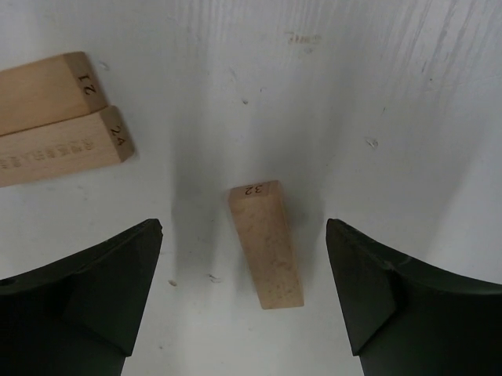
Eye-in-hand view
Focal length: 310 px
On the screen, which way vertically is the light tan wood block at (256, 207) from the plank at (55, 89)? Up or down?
Down.

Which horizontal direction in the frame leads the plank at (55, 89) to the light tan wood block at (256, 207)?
Right.

